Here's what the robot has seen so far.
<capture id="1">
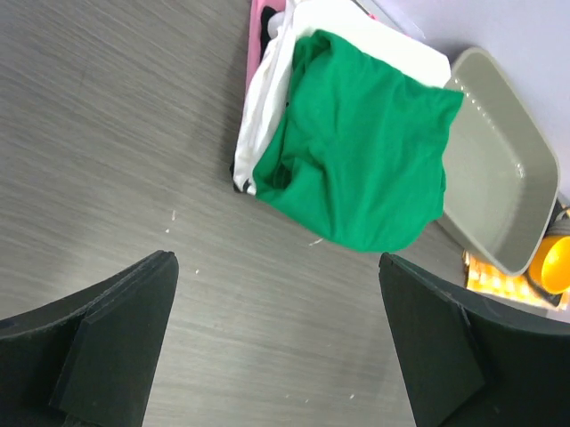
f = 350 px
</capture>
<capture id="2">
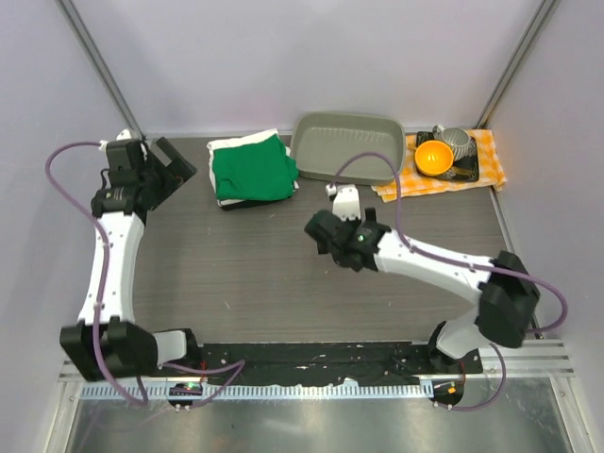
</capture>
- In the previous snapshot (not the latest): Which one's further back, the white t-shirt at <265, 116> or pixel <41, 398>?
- The white t-shirt at <265, 116>
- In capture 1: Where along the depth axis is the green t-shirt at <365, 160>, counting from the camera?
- 34.0 cm
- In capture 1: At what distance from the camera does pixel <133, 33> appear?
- 34.2 cm
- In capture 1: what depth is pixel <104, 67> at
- 33.1 cm
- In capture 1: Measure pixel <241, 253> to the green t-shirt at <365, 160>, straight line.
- 17.7 cm
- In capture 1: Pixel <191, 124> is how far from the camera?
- 37.5 cm
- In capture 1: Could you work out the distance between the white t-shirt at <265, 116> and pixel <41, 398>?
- 28.8 cm
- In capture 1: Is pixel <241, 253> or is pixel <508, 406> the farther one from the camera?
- Pixel <241, 253>
